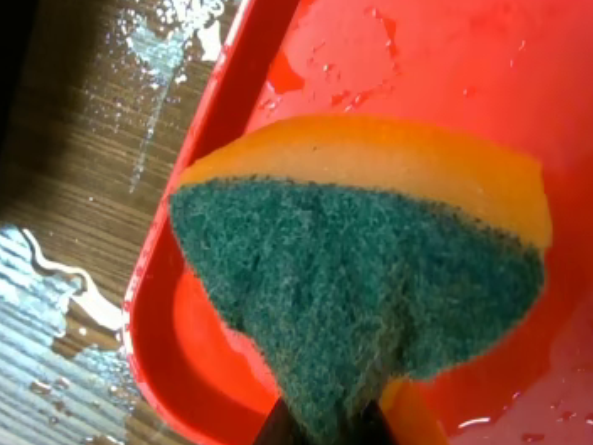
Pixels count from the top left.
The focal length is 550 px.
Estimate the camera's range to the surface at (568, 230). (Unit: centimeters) 18.2 cm
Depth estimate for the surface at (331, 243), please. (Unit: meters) 0.079 m
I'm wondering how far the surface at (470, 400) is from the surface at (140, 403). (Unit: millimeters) 131 mm
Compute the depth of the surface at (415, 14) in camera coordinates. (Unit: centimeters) 17.6 cm
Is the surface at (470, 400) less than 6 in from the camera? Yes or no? no
